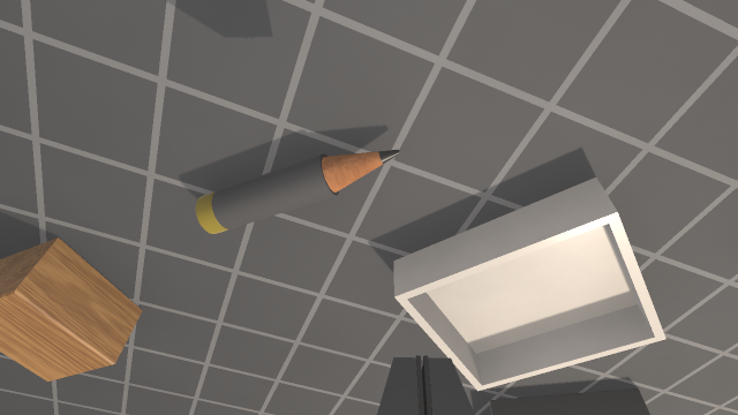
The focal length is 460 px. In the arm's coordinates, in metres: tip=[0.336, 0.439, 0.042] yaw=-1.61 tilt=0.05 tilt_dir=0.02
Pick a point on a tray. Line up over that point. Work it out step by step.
Tray: at (533, 291)
Where the gripper would land: (408, 173)
Offset right in the picture ~ 0.069 m
Offset up in the picture ~ -0.074 m
Picture right, in the arm's axes = (cos(yaw), sin(yaw)) = (cos(-1.61), sin(-1.61)) = (-0.039, -0.999)
Picture up, in the arm's axes = (-sin(yaw), cos(yaw)) = (0.999, -0.039)
Move = offset right * picture right + offset up * picture up = 0.069 * (-0.039, -0.999) + (-0.074) * (0.999, -0.039) = (-0.077, -0.066) m
Goal = tip + move = (0.336, 0.439) + (-0.077, -0.066) = (0.259, 0.373) m
Length of the move = sqrt((-0.077)**2 + (-0.066)**2) = 0.101 m
Lined up to begin with (within 0.02 m)? 0.101 >= 0.02, so no
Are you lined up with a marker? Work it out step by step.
Marker: at (285, 189)
Where the gripper would land: (408, 173)
Offset right in the picture ~ -0.052 m
Offset up in the picture ~ 0.003 m
Picture right, in the arm's axes = (cos(yaw), sin(yaw)) = (cos(-1.61), sin(-1.61)) = (-0.039, -0.999)
Picture up, in the arm's axes = (-sin(yaw), cos(yaw)) = (0.999, -0.039)
Move = offset right * picture right + offset up * picture up = -0.052 * (-0.039, -0.999) + 0.003 * (0.999, -0.039) = (0.005, 0.052) m
Goal = tip + move = (0.336, 0.439) + (0.005, 0.052) = (0.341, 0.491) m
Length of the move = sqrt(0.005**2 + 0.052**2) = 0.052 m
Lined up (within 0.02 m)? 0.052 >= 0.02, so no
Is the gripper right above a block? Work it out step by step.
Block: at (61, 312)
Where the gripper would land: (408, 173)
Offset right in the picture ~ -0.169 m
Offset up in the picture ~ -0.062 m
Picture right, in the arm's axes = (cos(yaw), sin(yaw)) = (cos(-1.61), sin(-1.61)) = (-0.039, -0.999)
Picture up, in the arm's axes = (-sin(yaw), cos(yaw)) = (0.999, -0.039)
Move = offset right * picture right + offset up * picture up = -0.169 * (-0.039, -0.999) + (-0.062) * (0.999, -0.039) = (-0.055, 0.171) m
Goal = tip + move = (0.336, 0.439) + (-0.055, 0.171) = (0.281, 0.610) m
Length of the move = sqrt((-0.055)**2 + 0.171**2) = 0.180 m
Lined up (within 0.02 m)? 0.180 >= 0.02, so no
